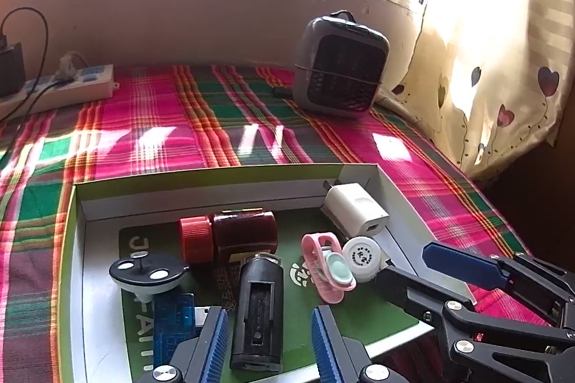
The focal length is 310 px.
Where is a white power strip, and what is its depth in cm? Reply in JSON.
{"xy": [93, 84], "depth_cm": 30.1}
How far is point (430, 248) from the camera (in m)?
0.177
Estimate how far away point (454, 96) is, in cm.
46.8
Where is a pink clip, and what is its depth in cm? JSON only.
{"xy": [315, 245], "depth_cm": 19.4}
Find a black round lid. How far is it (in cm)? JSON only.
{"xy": [145, 269], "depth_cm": 15.5}
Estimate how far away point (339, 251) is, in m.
0.194
